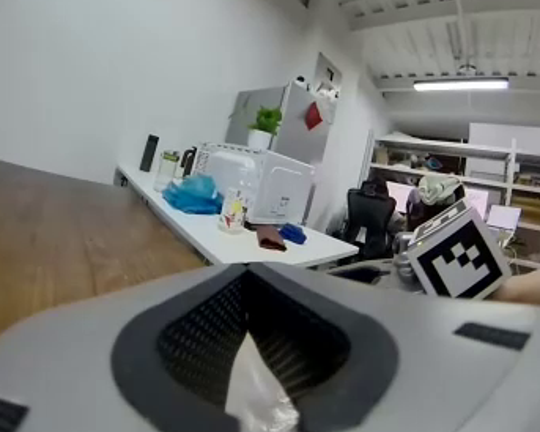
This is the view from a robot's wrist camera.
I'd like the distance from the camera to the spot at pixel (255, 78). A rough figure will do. about 1.6m
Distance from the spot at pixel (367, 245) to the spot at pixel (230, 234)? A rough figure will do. about 2.3m
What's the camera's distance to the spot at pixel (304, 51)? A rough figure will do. about 1.8m
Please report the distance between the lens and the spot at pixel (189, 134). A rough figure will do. about 1.4m
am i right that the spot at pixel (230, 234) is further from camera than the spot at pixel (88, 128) no
